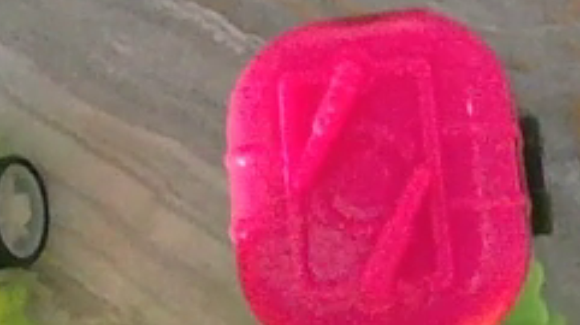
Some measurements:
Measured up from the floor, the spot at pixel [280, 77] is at 1.2 inches.
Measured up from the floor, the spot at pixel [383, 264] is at 1.3 inches.
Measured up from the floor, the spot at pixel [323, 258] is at 1.3 inches.
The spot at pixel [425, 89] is 1.2 inches above the floor.
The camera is 4.3 inches above the floor.
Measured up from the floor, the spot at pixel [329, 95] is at 1.2 inches.
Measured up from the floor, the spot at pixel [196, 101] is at 0.0 inches.
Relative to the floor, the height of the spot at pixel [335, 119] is 1.2 inches.
